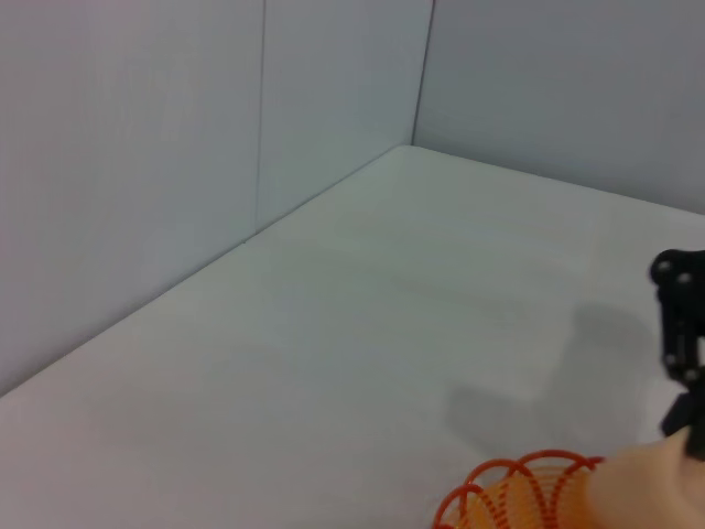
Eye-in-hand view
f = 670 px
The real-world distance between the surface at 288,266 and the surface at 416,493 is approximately 255 millimeters.
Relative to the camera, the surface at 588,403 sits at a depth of 461 millimeters.
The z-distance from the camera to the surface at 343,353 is 477 millimeters.
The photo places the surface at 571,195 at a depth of 807 millimeters.
